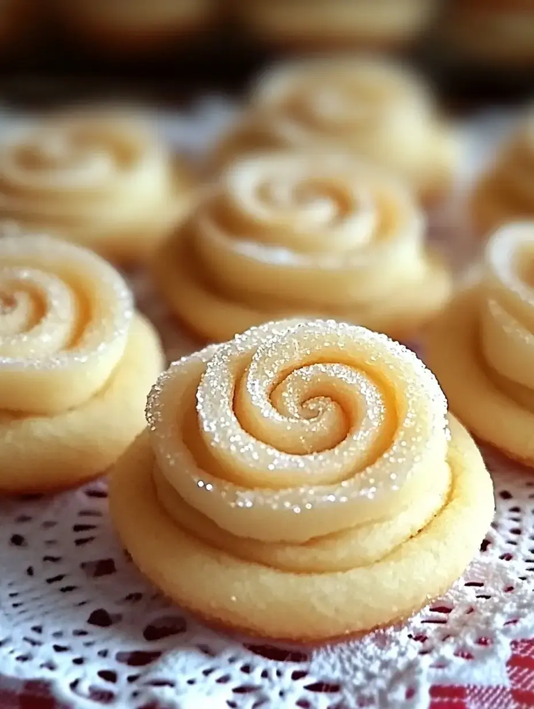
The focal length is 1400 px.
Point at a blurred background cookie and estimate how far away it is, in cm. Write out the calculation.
Position in the image: (350, 118)
Edge pixels: (250, 101), (454, 137)
Span in the image = √((454 − 250)² + (137 − 101)²) = 207 px
Actual span ≈ 4.7 cm
Distance from the camera = focal length × actual span ÷ span in the image = 1400 × 4.7 ÷ 207 = 31.8 cm
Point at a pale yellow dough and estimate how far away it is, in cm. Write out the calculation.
Position in the image: (302, 503)
Edge pixels: (110, 480), (490, 488)
Span in the image = √((490 − 110)² + (488 − 480)²) = 380 px
Actual span ≈ 5.4 cm
Distance from the camera = focal length × actual span ÷ span in the image = 1400 × 5.4 ÷ 380 = 19.9 cm
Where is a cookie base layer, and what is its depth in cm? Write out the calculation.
Position in the image: (289, 590)
Edge pixels: (136, 561), (473, 556)
Span in the image = √((473 − 136)² + (561 − 556)²) = 337 px
Actual span ≈ 4.7 cm
Distance from the camera = focal length × actual span ÷ span in the image = 1400 × 4.7 ÷ 337 = 19.5 cm
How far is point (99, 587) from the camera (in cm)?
20.3
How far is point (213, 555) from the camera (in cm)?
19.8
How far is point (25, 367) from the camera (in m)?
0.21
